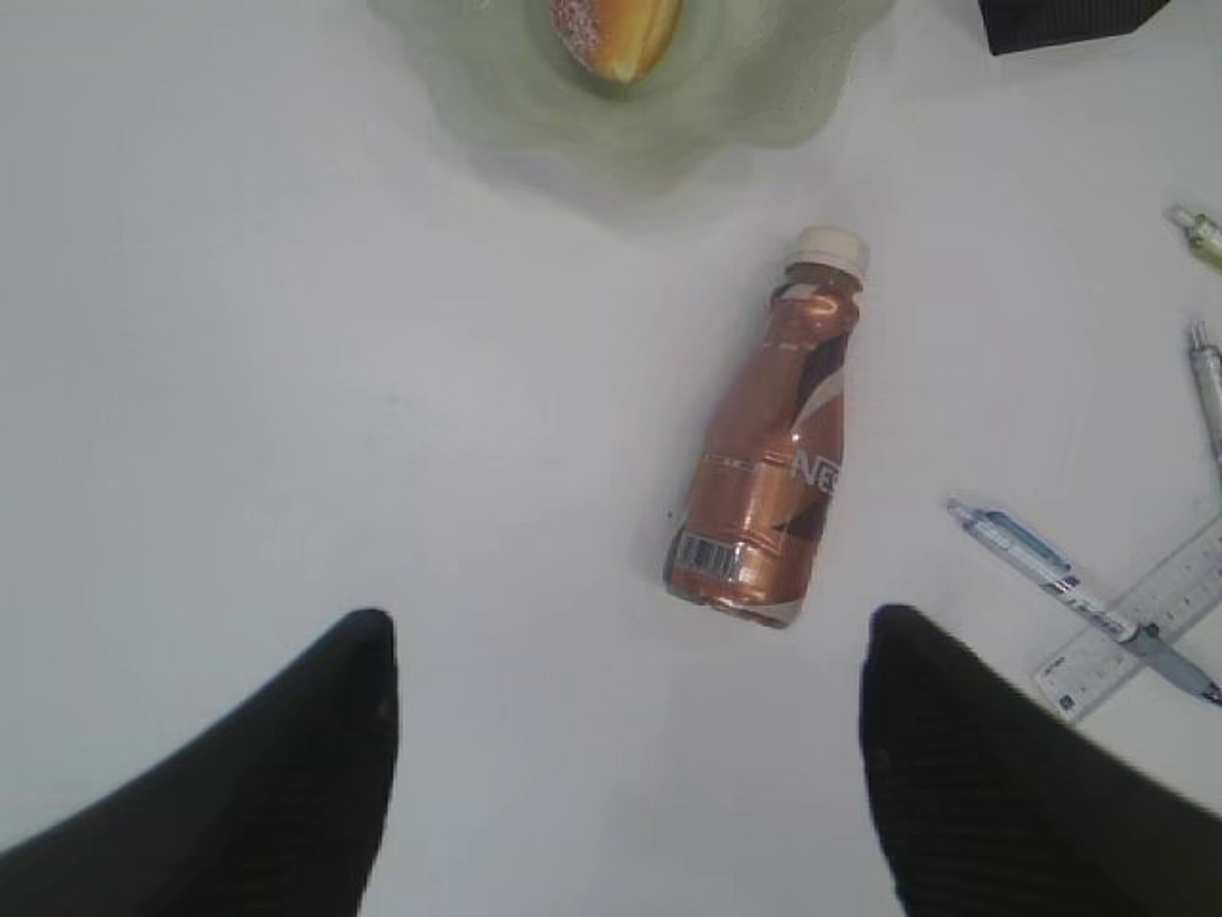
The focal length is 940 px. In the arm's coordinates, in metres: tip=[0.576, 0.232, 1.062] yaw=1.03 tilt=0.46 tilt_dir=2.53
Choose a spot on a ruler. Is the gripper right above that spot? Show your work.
Ruler: pixel (1177, 593)
Where the gripper would land: (597, 563)
Offset right in the picture ≈ 0.253 m
Offset up in the picture ≈ -0.010 m
Picture right, in the arm's axes = (cos(yaw), sin(yaw)) = (cos(1.03), sin(1.03)) = (0.515, 0.857)
Picture up, in the arm's axes = (-sin(yaw), cos(yaw)) = (-0.857, 0.515)
Move = offset right * picture right + offset up * picture up = 0.253 * (0.515, 0.857) + (-0.010) * (-0.857, 0.515) = (0.139, 0.212) m
Goal = tip + move = (0.576, 0.232) + (0.139, 0.212) = (0.715, 0.444) m
Distance to move = sqrt(0.139^2 + 0.212^2) = 0.254 m
Lined up (within 0.02 m)? 0.254 >= 0.02, so no
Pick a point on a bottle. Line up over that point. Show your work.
Bottle: pixel (745, 545)
Where the gripper would land: (597, 563)
Offset right in the picture ≈ 0.056 m
Offset up in the picture ≈ 0.010 m
Picture right, in the arm's axes = (cos(yaw), sin(yaw)) = (cos(1.03), sin(1.03)) = (0.515, 0.857)
Picture up, in the arm's axes = (-sin(yaw), cos(yaw)) = (-0.857, 0.515)
Move = offset right * picture right + offset up * picture up = 0.056 * (0.515, 0.857) + 0.010 * (-0.857, 0.515) = (0.020, 0.053) m
Goal = tip + move = (0.576, 0.232) + (0.020, 0.053) = (0.596, 0.285) m
Distance to move = sqrt(0.020^2 + 0.053^2) = 0.057 m
Lined up before the move (within 0.02 m)? 0.057 >= 0.02, so no
